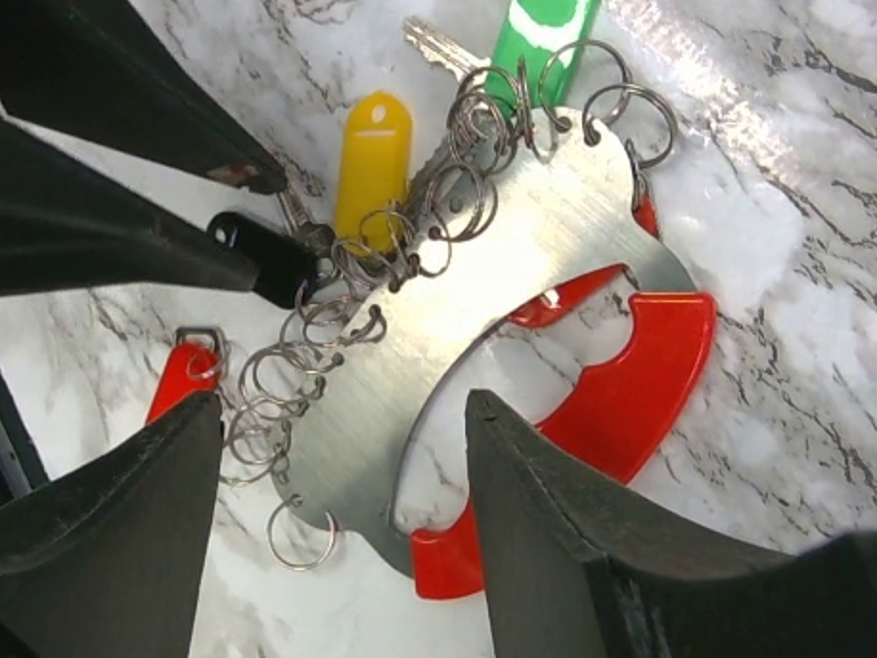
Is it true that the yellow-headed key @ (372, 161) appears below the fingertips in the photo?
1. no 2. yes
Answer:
1
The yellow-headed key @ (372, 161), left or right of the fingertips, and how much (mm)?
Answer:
7 mm right
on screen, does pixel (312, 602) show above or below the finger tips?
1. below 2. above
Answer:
1
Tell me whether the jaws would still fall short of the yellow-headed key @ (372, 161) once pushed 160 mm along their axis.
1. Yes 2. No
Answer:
2
